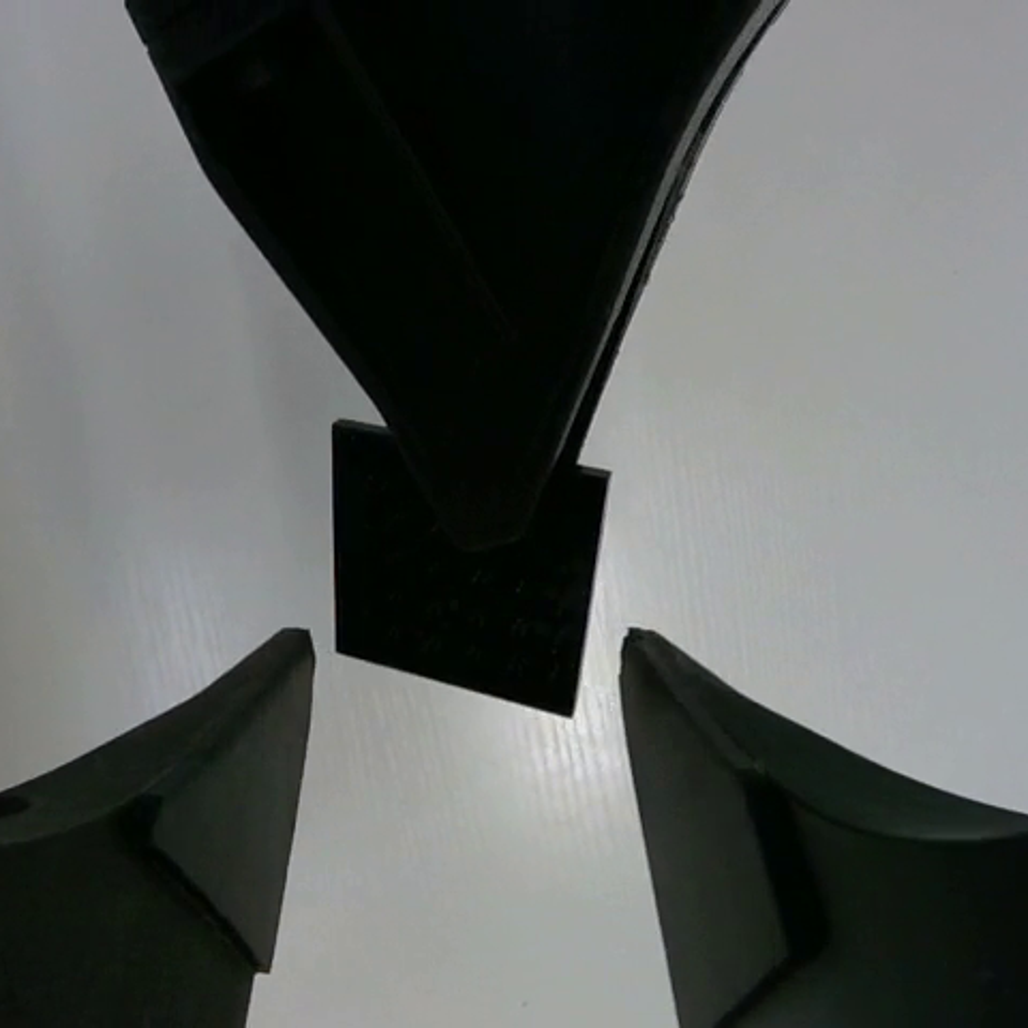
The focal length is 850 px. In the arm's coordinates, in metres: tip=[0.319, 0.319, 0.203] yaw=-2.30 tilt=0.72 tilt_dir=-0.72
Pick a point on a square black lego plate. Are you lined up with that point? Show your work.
Square black lego plate: at (489, 622)
Going straight down, the gripper lands at: (466, 644)
Offset right in the picture ≈ 0.004 m
Offset up in the picture ≈ 0.005 m
Picture right, in the arm's axes = (cos(yaw), sin(yaw)) = (cos(-2.30), sin(-2.30)) = (-0.666, -0.746)
Picture up, in the arm's axes = (-sin(yaw), cos(yaw)) = (0.746, -0.666)
Move = offset right × picture right + offset up × picture up = 0.004 × (-0.666, -0.746) + 0.005 × (0.746, -0.666) = (0.001, -0.006) m
New position = tip + move = (0.319, 0.319) + (0.001, -0.006) = (0.320, 0.313) m
Length of the move = √(0.001² + (-0.006)²) = 0.006 m
Lined up (within 0.02 m)? 0.006 < 0.02, so yes
